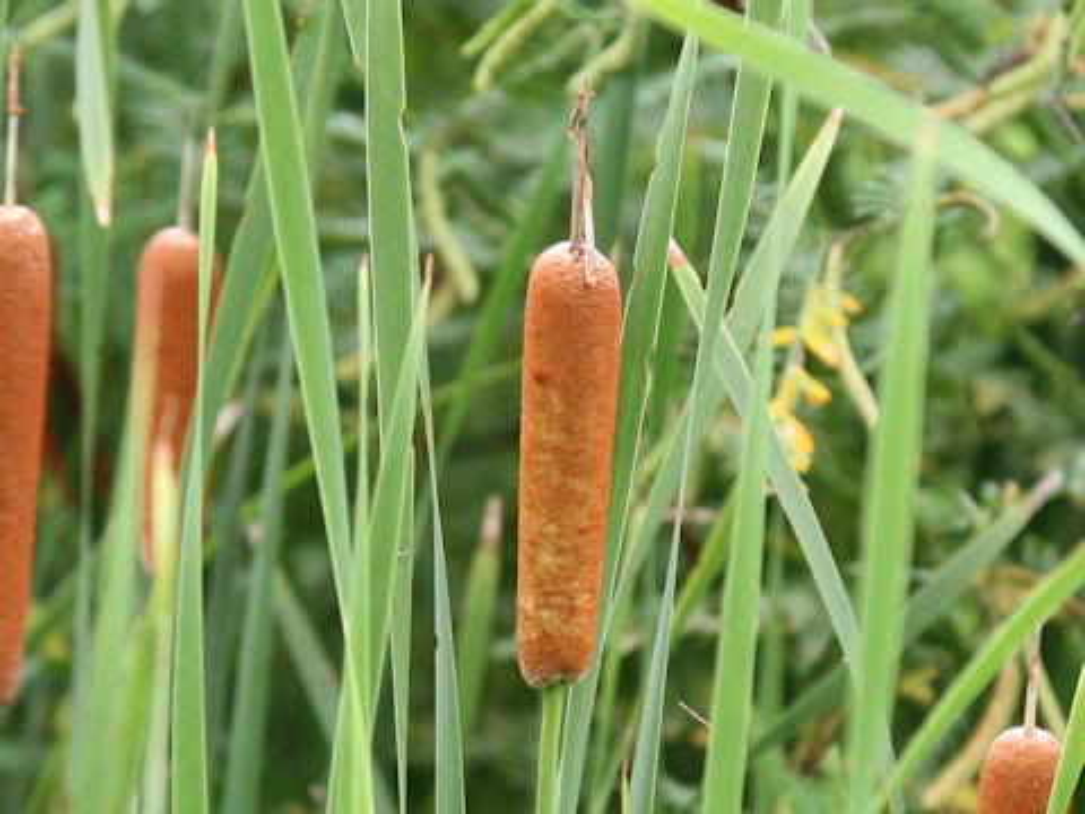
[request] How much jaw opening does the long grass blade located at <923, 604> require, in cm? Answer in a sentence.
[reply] The true width of the long grass blade located at <923, 604> is 1.3 cm.
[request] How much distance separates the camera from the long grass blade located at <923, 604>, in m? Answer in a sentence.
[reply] The long grass blade located at <923, 604> appears at a camera distance of 1.190 m.
